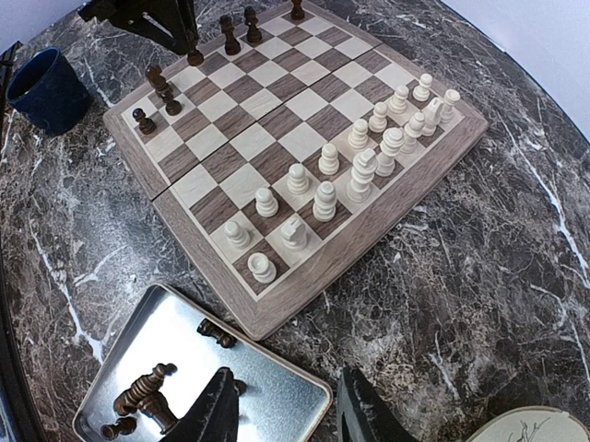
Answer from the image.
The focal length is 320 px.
Input: Could you work out how far sideways the hand needs to shift to line up with the dark pawn seen at (232, 45)?
(A) 0.06m to the left (B) 0.06m to the right
Output: (A) 0.06m to the left
Input: Which sits nearest the claw tips: the grey tray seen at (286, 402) or the board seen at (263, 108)?
(A) the board (B) the grey tray
Output: (B) the grey tray
Input: Determine if the end effector, advanced 0.7m along its pointing direction, would still be short of the dark pawn seen at (232, 45).
(A) No (B) Yes
Output: (A) No
